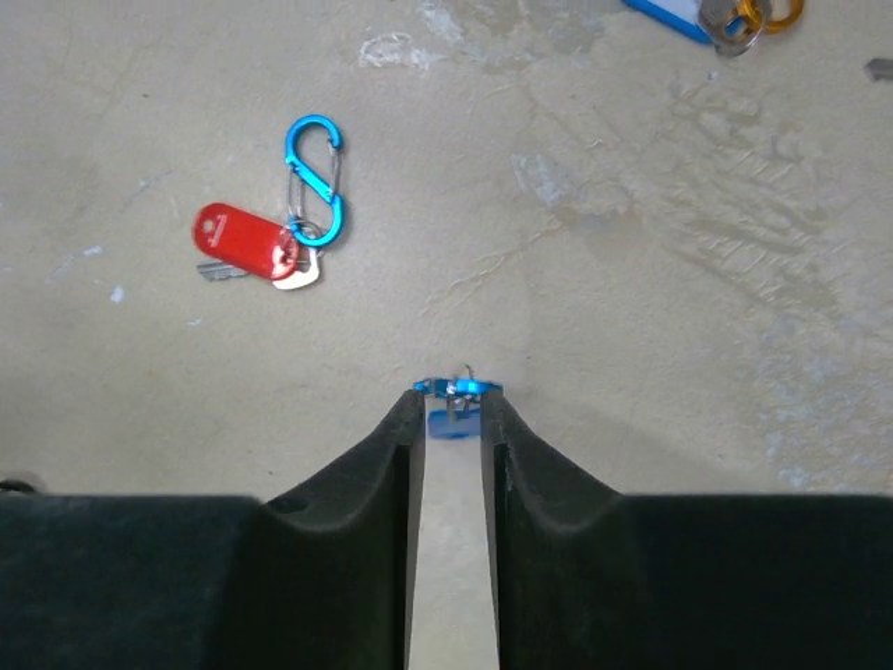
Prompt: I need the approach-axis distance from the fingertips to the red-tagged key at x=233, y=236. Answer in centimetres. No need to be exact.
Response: 9

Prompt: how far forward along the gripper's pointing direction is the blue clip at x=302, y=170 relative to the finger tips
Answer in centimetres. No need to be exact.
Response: 10

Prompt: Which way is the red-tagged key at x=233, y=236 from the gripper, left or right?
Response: left

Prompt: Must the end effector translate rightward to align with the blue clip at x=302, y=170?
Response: nope

